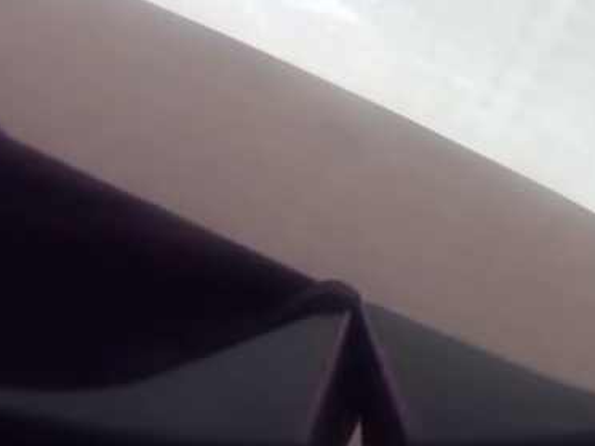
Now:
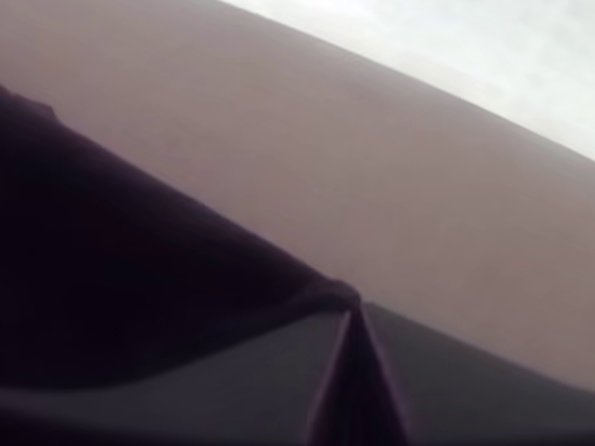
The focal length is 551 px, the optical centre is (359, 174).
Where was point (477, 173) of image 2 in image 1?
[458, 219]
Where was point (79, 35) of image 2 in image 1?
[44, 55]
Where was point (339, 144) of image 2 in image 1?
[312, 185]
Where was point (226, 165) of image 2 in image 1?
[188, 206]
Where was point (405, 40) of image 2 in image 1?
[390, 67]
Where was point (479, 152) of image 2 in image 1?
[461, 195]
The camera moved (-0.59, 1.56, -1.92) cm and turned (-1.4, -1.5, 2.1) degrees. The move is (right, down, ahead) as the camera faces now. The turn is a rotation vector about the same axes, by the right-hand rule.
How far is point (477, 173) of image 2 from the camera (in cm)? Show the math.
Match in image 1: (458, 219)
Lens distortion: small
Corrected for the turn = (458, 219) rotated by (1.4, 1.5, -2.1) degrees = (474, 202)
Disparity in y = 202 - 173 = 29 px
Pixels from centre = 202 - 174 = 28 px
Depth = (focal length * move down - pixels from centre * move ahead) / disparity = (551 * 1.56 - 28 * (-1.92)) / 29 = (859.56 - (-53.76)) / 29 = 913.32 / 29 = 31.5 cm
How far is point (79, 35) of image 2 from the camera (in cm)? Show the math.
Match in image 1: (44, 55)
Lens distortion: too large to triangulate
Depth by eye: about 30.2 cm
